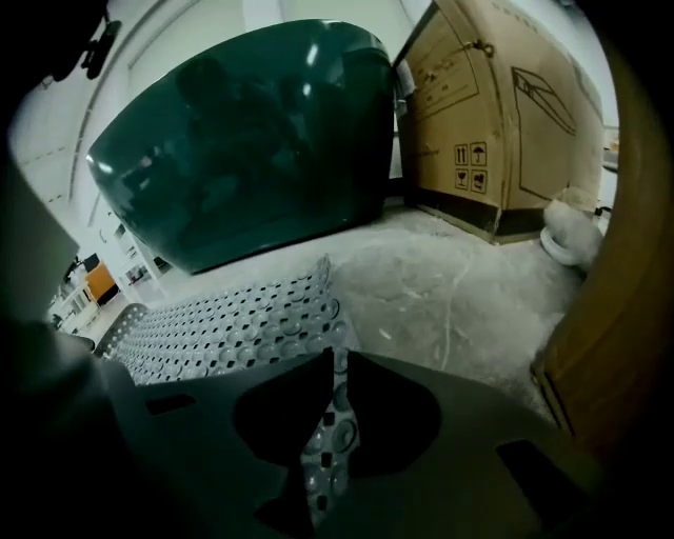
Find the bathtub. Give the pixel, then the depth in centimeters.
(243, 138), 23 centimetres

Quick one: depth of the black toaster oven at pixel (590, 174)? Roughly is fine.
not in frame

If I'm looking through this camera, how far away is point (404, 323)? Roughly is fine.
15 centimetres

